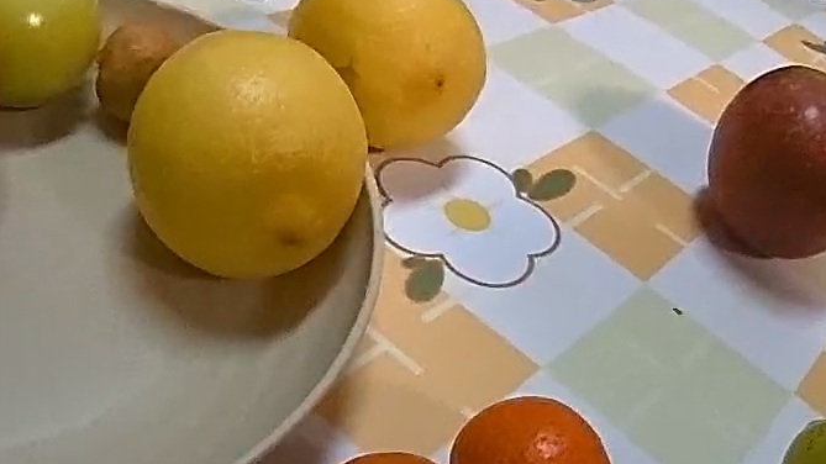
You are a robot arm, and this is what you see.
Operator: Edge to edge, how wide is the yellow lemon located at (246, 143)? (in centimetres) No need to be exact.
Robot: 5
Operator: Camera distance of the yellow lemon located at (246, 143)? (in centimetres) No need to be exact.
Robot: 19
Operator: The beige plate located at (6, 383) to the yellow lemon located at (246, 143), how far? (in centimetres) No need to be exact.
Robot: 7
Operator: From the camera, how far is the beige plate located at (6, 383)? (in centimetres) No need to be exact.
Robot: 19
